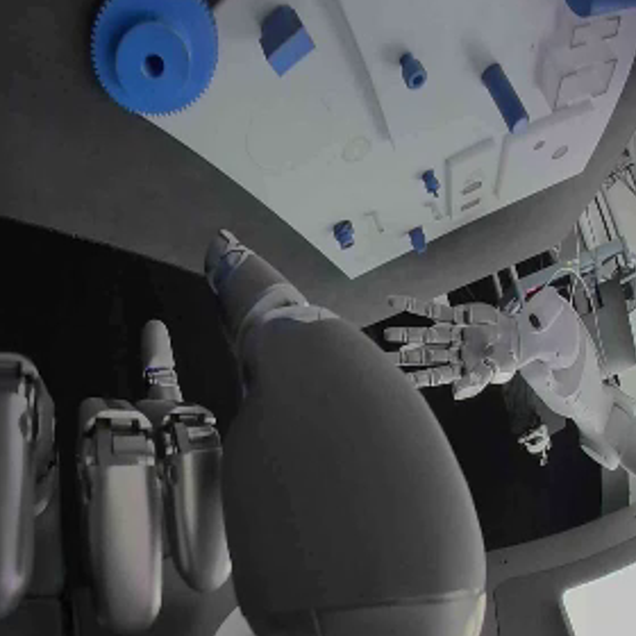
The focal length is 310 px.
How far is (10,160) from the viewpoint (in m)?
0.113

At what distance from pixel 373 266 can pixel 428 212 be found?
0.126 m

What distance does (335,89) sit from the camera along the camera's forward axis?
0.181 metres

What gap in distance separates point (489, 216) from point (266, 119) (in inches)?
15.44

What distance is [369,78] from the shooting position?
0.179 m

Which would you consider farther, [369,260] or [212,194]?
[369,260]

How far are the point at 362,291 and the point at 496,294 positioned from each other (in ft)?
4.932

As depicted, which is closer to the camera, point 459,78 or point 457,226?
point 459,78

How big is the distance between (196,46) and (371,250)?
1.095 feet

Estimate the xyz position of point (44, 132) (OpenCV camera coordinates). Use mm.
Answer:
(-148, -95, 117)

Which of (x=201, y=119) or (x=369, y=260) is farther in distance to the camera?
(x=369, y=260)

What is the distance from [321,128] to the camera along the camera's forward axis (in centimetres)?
20.8

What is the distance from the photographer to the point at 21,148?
4.47 inches

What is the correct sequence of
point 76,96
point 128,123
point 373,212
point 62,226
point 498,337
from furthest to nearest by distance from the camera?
point 498,337
point 373,212
point 62,226
point 128,123
point 76,96

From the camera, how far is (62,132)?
125 millimetres

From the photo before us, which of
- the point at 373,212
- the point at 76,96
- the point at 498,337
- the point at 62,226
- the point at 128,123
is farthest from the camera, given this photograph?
the point at 498,337

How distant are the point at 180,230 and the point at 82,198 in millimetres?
95

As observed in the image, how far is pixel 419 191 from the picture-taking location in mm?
324

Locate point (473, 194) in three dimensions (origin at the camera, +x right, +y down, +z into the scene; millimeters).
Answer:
(185, -116, 337)

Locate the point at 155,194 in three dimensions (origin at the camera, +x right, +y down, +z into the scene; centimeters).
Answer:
(-11.9, -8.0, 20.5)

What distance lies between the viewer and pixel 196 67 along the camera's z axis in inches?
4.78

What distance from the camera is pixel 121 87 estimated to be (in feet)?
0.372

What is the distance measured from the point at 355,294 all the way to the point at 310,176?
354 millimetres
